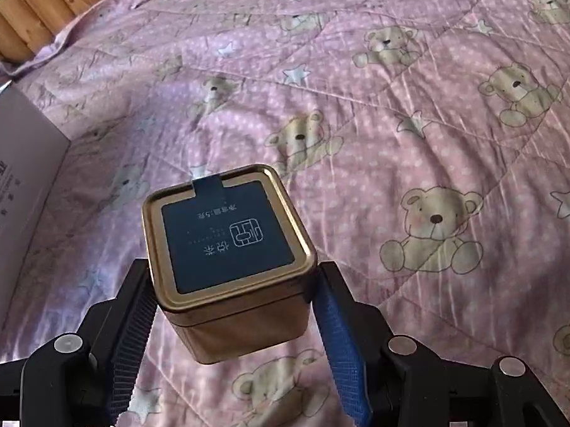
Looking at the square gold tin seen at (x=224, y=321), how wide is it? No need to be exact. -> About 5 cm.
